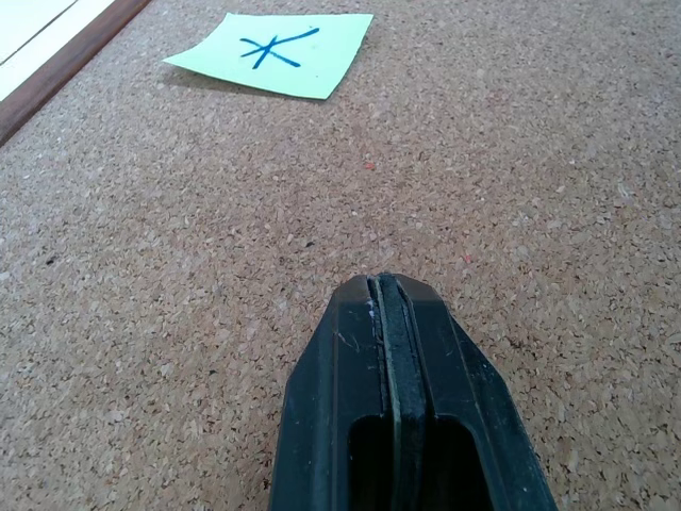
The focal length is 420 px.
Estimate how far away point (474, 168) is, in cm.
13.2
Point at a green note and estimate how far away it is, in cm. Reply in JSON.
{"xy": [294, 55], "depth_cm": 17.8}
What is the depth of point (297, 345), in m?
0.105
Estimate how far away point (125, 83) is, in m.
0.181
